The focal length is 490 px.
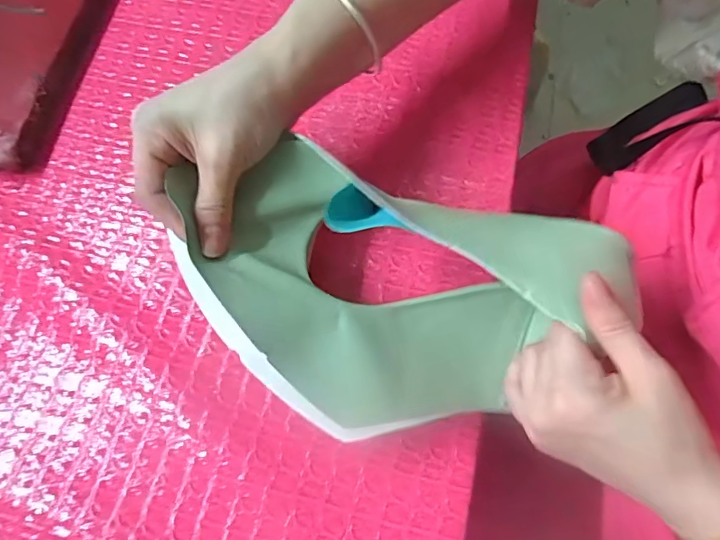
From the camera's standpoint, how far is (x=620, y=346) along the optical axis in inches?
8.33

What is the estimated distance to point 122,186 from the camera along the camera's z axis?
0.350m

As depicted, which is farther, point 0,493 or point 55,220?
point 55,220

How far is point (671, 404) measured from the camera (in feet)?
0.660

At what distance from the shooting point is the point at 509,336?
270 mm

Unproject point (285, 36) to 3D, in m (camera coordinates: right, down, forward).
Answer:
(-0.036, -0.115, 0.246)

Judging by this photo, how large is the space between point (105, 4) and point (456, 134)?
0.982 feet

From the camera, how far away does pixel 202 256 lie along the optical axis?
0.258 meters

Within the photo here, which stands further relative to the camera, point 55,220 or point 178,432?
point 55,220

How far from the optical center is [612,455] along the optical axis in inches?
8.06

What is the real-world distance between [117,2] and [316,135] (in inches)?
8.13

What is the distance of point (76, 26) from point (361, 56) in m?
0.256

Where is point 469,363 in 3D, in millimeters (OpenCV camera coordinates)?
(60, 51, 264)

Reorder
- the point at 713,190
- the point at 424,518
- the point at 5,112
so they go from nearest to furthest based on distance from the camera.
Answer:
1. the point at 424,518
2. the point at 713,190
3. the point at 5,112

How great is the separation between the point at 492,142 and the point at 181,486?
0.964ft

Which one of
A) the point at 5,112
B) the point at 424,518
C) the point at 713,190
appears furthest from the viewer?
the point at 5,112

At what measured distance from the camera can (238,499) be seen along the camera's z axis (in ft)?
0.927

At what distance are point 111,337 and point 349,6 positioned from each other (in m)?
0.240

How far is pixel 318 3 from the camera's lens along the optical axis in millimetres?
249

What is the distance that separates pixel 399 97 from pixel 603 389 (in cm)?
23.9

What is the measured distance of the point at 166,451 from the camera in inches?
11.60

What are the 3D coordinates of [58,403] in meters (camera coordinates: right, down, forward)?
(-0.186, 0.083, 0.311)

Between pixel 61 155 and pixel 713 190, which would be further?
pixel 61 155
